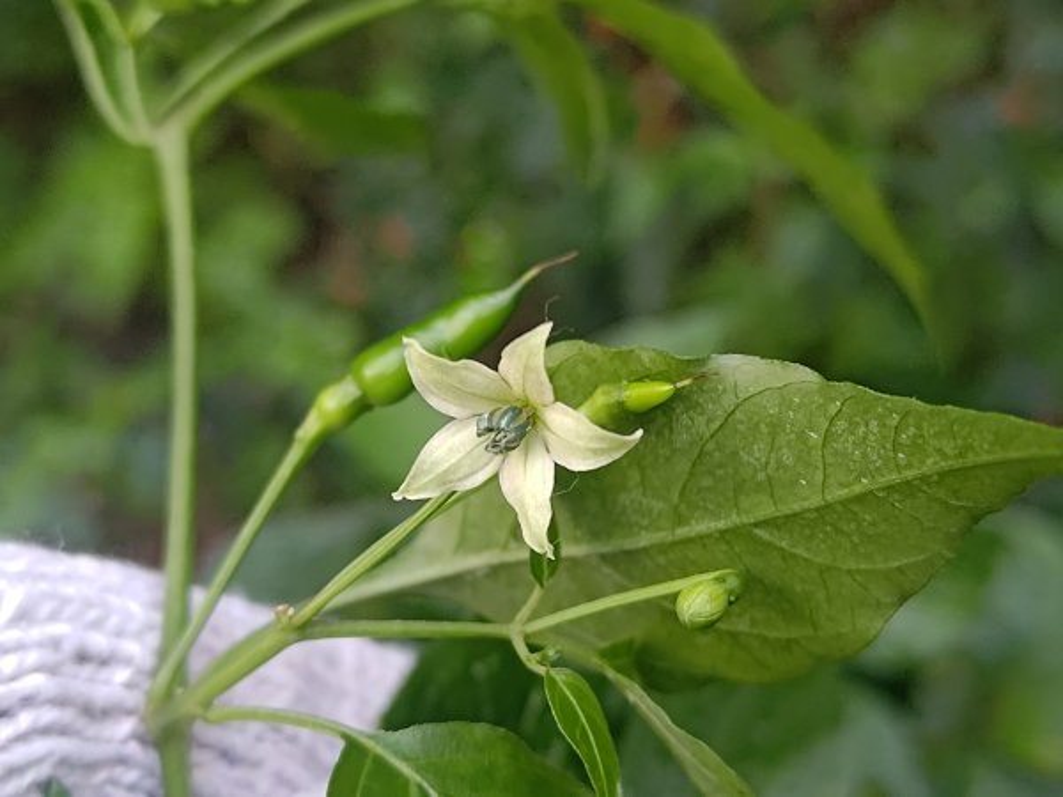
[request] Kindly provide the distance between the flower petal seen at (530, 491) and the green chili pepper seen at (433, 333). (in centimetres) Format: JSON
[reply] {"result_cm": 2}
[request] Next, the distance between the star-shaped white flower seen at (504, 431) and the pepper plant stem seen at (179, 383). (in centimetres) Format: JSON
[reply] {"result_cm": 5}
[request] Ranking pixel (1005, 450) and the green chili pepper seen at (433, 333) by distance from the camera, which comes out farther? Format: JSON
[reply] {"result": "green chili pepper seen at (433, 333)"}
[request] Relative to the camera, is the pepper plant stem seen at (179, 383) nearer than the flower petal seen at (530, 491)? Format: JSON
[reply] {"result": false}
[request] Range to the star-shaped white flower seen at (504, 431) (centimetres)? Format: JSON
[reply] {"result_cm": 17}
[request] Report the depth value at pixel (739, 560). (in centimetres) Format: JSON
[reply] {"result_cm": 18}
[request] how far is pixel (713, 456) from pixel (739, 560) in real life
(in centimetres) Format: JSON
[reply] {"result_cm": 1}
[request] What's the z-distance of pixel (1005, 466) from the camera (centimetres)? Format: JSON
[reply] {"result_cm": 16}
